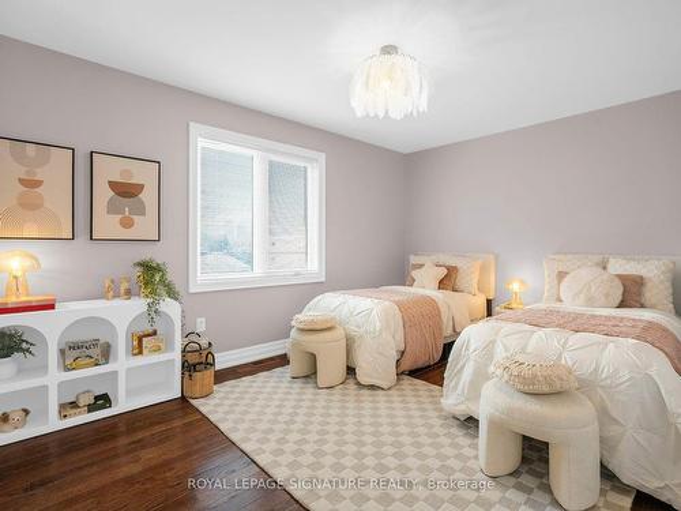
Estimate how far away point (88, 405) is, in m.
2.44
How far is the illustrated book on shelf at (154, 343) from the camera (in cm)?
273.6
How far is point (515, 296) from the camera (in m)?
3.94
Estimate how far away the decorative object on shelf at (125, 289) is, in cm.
270.7
